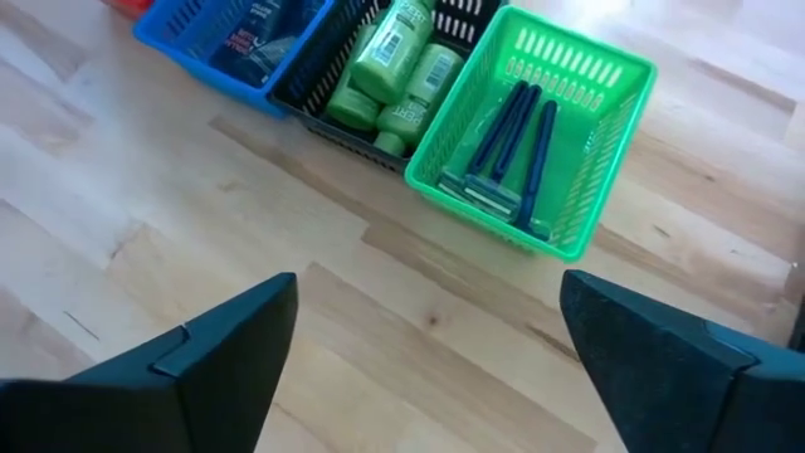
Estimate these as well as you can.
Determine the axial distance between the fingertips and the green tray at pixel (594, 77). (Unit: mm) around 216 millimetres
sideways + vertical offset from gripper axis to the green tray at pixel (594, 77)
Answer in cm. 12.7 centimetres right; 5.4 centimetres up
